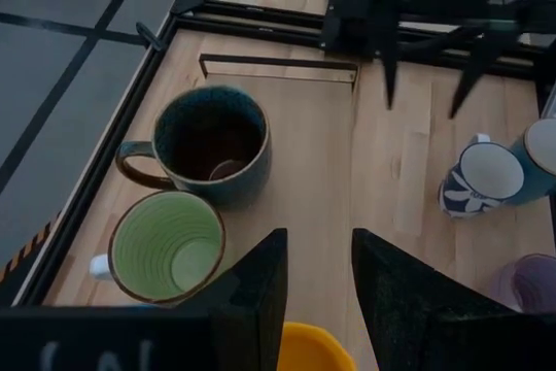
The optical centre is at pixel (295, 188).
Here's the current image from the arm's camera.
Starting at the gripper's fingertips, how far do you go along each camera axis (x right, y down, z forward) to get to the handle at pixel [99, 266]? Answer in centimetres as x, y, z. (-16.3, 4.2, 14.9)
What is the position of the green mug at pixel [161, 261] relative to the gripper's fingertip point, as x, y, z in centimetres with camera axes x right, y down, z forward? (-12.4, 4.3, 17.3)
